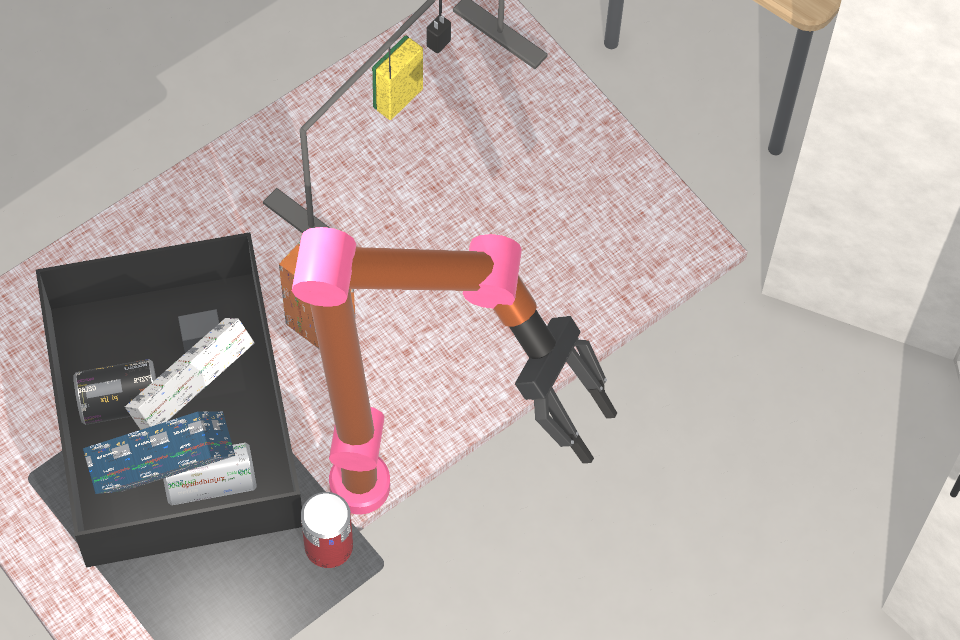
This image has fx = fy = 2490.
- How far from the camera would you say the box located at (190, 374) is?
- 3.41 m
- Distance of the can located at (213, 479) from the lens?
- 3.37 m
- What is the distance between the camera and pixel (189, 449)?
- 3.25 m
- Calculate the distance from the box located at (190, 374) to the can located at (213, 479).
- 0.15 m
